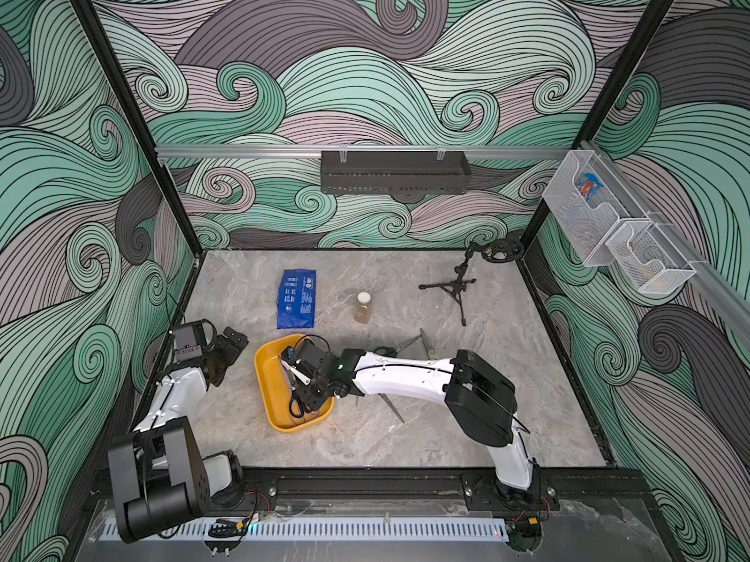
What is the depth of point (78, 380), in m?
0.72
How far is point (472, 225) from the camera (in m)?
1.21
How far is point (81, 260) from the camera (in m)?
0.73
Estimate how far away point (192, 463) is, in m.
0.43
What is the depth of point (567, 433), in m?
0.83
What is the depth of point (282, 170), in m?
1.05
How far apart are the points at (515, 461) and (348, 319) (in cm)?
58.2
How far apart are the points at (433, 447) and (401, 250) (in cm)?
67.1
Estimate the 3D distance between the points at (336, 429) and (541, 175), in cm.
95.4
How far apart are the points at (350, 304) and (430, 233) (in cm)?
40.8
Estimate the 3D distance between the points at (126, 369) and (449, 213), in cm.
107.1
